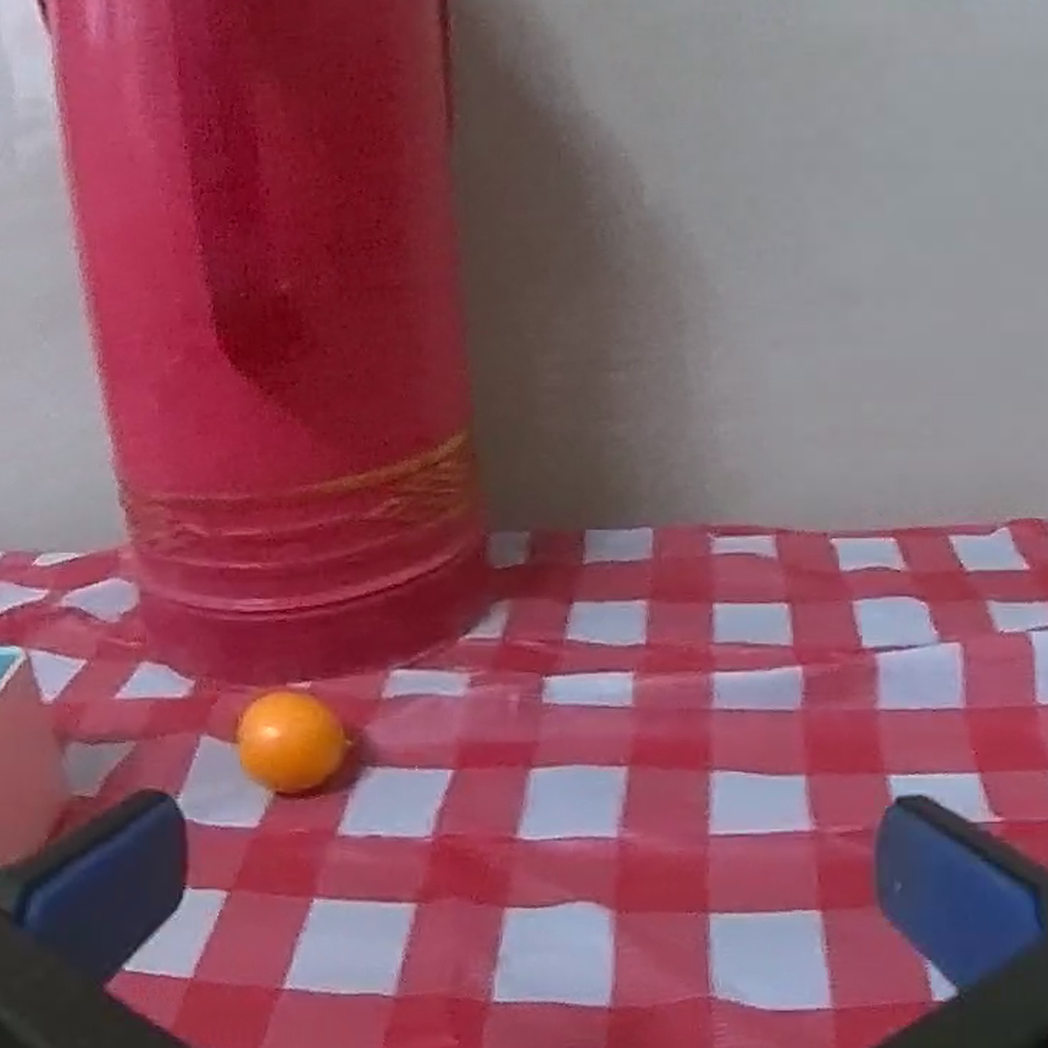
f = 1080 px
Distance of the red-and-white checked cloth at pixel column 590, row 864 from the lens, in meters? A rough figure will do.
It's roughly 0.30 meters from the lens.

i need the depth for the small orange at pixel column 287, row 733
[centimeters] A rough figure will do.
Roughly 32 centimeters.

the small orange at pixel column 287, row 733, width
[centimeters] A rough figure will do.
Approximately 3 centimeters.

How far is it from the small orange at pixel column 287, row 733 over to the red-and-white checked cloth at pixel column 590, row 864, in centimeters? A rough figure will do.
Roughly 10 centimeters.

